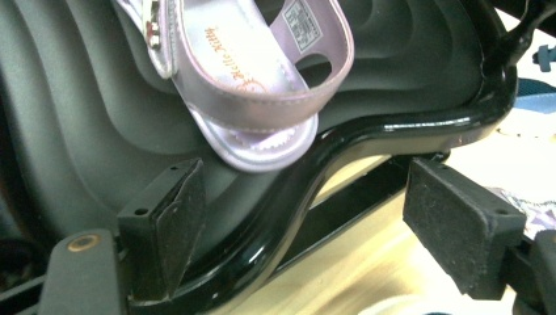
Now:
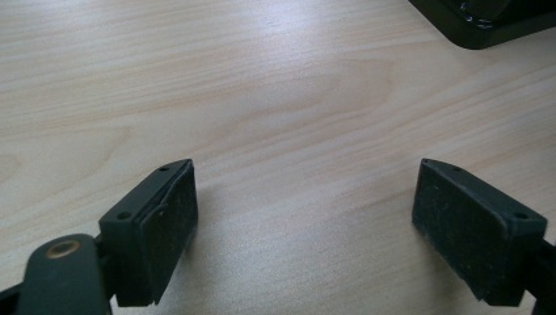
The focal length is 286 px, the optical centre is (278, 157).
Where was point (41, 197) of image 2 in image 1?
out of view
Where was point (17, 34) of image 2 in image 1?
out of view
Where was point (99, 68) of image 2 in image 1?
out of view
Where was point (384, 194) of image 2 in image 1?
out of view
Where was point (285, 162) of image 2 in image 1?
out of view
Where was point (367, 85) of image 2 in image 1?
out of view
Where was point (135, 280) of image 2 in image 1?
on the gripper
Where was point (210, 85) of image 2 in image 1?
out of view
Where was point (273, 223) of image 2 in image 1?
out of view
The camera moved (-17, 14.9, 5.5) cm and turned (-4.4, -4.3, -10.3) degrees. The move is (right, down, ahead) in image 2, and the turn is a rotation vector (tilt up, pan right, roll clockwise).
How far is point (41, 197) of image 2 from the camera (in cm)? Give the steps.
Match in image 1: out of view, so can't triangulate
Depth ≈ 10.7 cm
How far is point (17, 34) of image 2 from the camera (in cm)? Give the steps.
Match in image 1: out of view, so can't triangulate
Depth ≈ 14.9 cm
